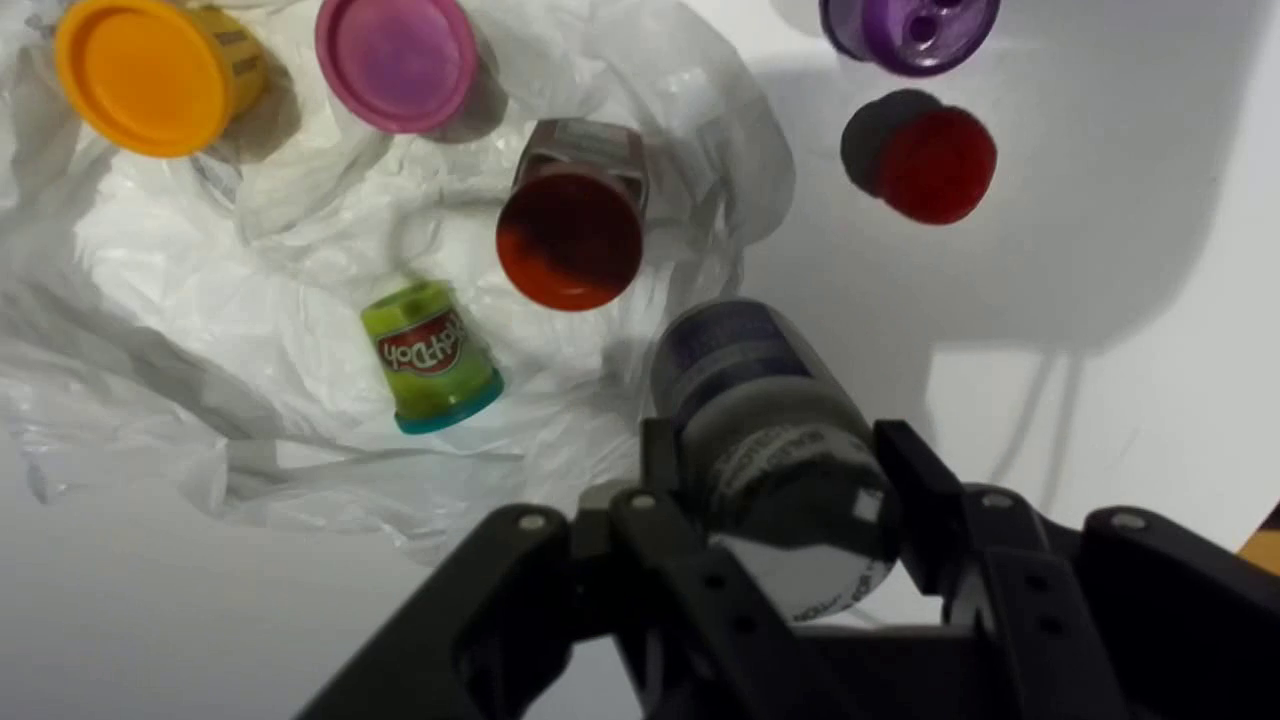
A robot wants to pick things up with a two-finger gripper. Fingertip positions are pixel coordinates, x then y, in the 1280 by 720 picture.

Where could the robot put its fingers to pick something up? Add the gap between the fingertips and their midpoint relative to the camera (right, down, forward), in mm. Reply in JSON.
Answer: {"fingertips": [[849, 207], [1000, 101]], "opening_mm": 69, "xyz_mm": [115, -85, 302]}

